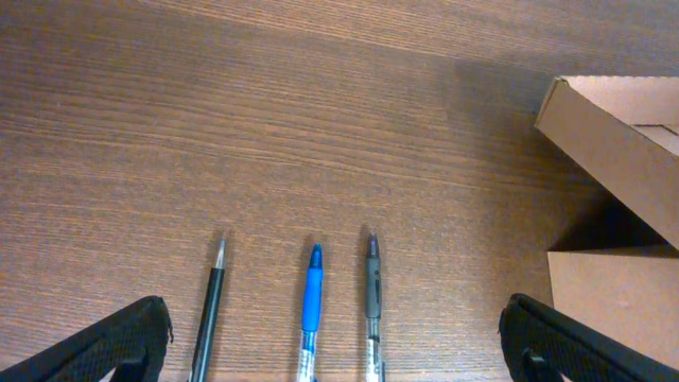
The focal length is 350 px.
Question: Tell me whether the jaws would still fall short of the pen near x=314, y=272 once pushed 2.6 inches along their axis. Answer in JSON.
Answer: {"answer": true}

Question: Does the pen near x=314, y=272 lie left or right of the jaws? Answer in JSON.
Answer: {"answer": "left"}

